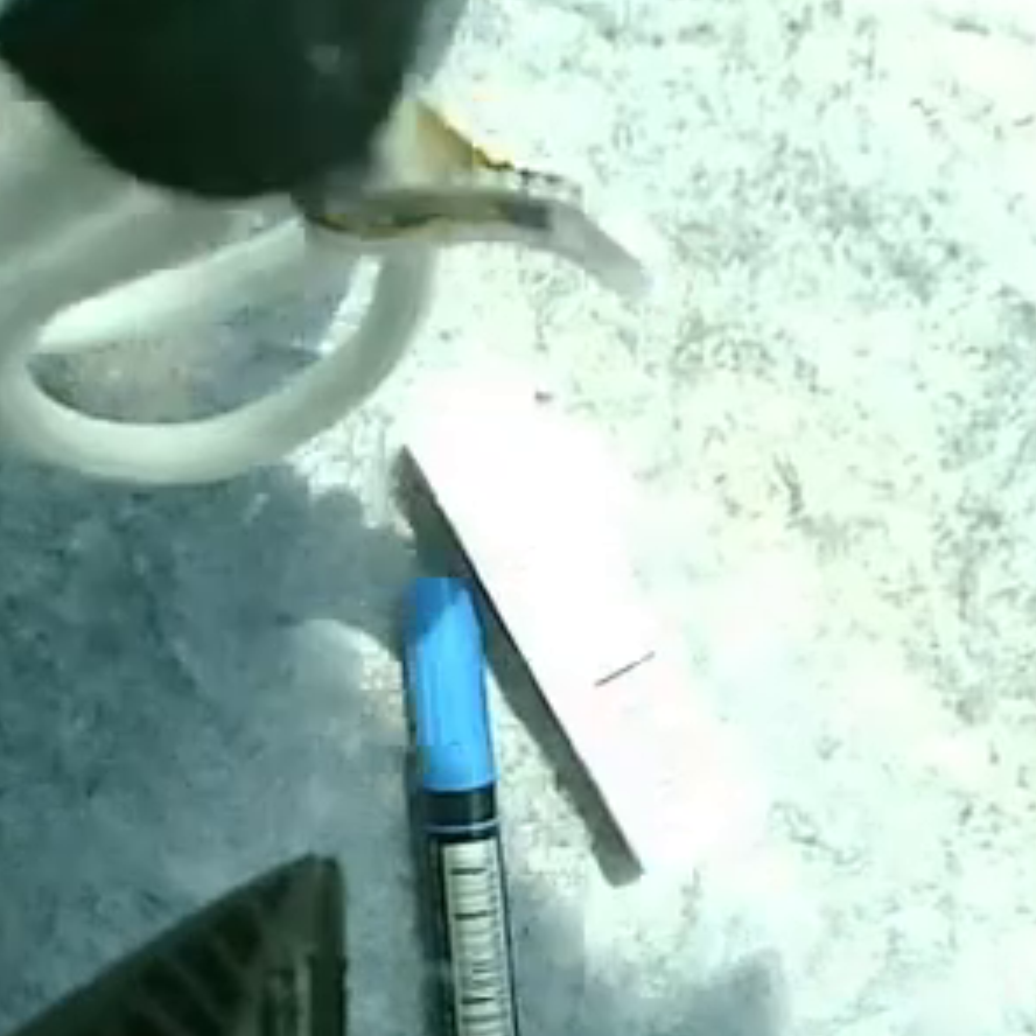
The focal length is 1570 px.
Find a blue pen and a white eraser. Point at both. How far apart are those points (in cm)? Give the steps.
Blue pen: at (442, 649), depth ~ 19.1 cm
White eraser: at (530, 491), depth ~ 18.1 cm
Gap in the image plane ~ 2.1 cm
Depth gap = 19.1 - 18.1 = 1.0 cm
Distance = sqrt(gap in the image plane**2 + depth gap**2) = sqrt(2.1**2 + 1.0**2) = 2.3 cm
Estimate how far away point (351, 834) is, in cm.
20.0
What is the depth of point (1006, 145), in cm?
19.2
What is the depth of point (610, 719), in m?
0.184
